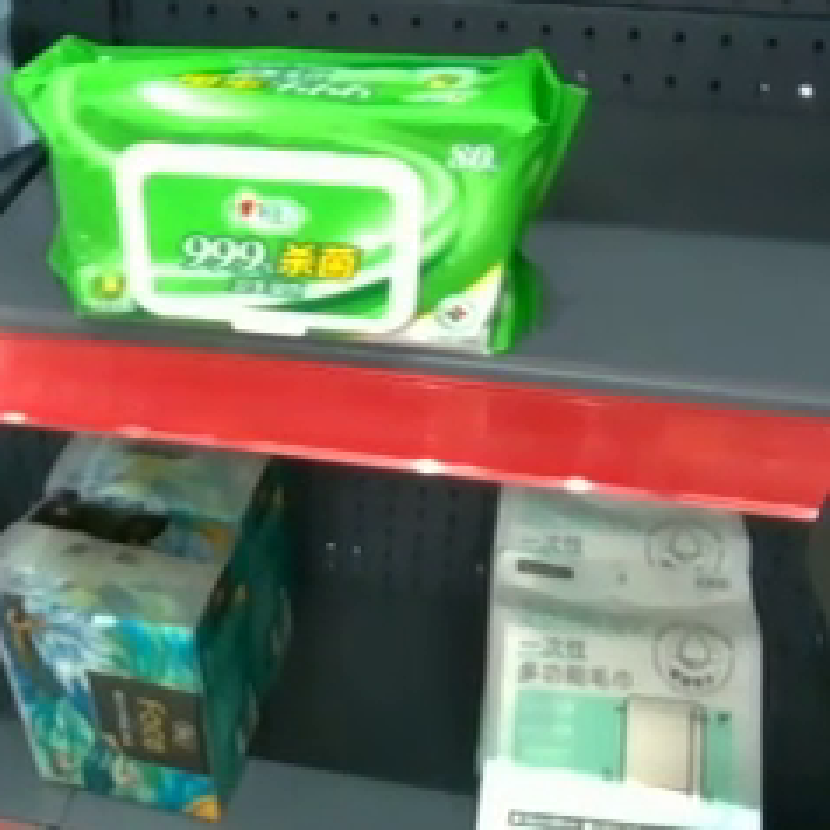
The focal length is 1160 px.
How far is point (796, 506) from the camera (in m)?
0.443
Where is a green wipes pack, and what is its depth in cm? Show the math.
Location: (302, 187)
Opposite edges: (58, 187), (541, 202)
Span in pixels = √((541 − 58)² + (202 − 187)²) = 483 px
Real span ≈ 17.9 cm
Distance from the camera = focal length × real span ÷ span in pixels = 1160 × 17.9 ÷ 483 = 43.0 cm
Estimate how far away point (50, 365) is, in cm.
48.1
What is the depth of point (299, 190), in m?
0.417
